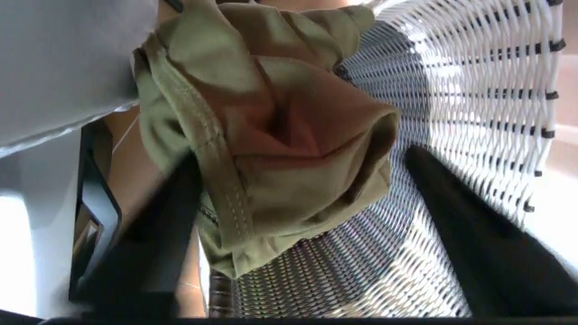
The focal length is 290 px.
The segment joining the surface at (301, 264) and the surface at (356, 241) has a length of 10.8 centimetres.
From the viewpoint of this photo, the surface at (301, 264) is 52.9 centimetres away.
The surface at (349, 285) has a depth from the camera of 47.1 centimetres.
